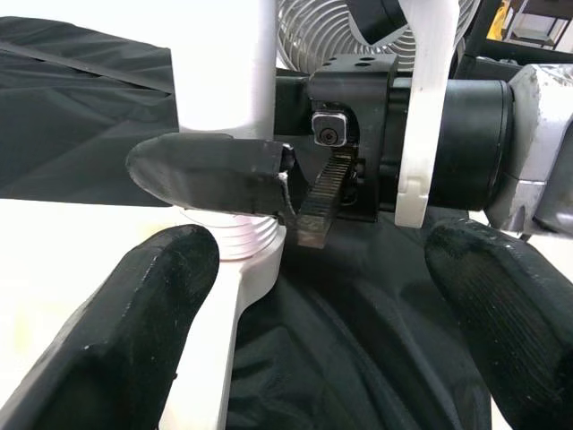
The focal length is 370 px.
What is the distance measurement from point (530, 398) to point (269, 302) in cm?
16.2

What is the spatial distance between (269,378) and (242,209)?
0.109m

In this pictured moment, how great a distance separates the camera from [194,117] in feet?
0.455

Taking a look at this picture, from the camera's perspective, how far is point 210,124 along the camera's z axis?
13.7 centimetres

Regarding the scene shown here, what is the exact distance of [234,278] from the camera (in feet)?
0.627

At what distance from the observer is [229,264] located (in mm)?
193

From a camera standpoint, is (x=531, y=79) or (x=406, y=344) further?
(x=406, y=344)

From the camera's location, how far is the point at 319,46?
0.427 m

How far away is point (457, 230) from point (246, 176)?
0.057 m

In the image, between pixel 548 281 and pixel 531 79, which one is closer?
pixel 548 281

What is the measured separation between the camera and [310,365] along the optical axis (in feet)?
0.609

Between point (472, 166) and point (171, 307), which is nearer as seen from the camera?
point (171, 307)

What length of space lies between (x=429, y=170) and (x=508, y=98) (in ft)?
0.106

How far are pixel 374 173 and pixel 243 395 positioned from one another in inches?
4.93

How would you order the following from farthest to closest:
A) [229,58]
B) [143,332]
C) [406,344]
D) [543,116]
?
[406,344], [229,58], [543,116], [143,332]

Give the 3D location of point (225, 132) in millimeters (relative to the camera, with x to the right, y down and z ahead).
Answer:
(-25, -32, 137)

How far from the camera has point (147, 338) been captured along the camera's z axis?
0.062 m

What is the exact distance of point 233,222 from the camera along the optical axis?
17.1 centimetres

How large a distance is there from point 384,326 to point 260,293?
0.074 m

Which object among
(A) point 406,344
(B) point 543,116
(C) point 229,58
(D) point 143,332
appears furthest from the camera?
(A) point 406,344

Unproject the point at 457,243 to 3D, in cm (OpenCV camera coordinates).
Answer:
(3.9, 0.7, 8.4)

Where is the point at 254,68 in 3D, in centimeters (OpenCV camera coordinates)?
(-1.3, -5.4, 13.1)

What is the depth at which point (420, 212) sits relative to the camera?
0.369 ft
